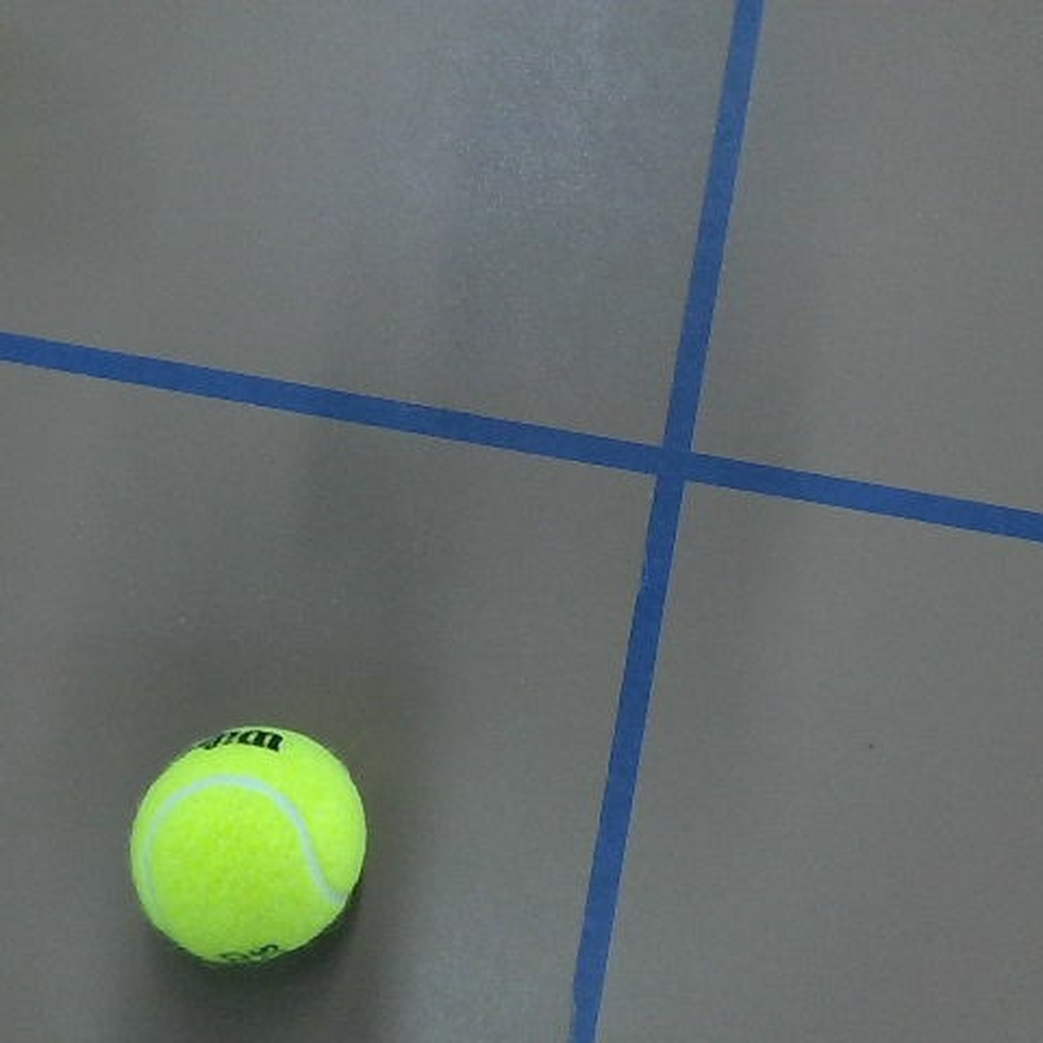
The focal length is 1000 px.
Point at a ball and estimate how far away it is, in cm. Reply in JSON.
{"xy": [248, 835], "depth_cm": 28.0}
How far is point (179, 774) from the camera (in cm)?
28.9
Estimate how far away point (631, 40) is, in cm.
36.4
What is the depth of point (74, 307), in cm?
35.6
